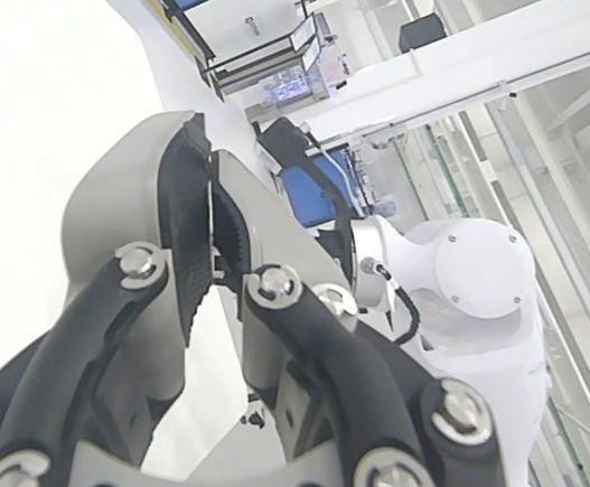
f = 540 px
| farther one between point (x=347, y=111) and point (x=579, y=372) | Point (x=579, y=372) |
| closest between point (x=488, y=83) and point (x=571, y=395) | Point (x=488, y=83) |
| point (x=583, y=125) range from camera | 16 ft |
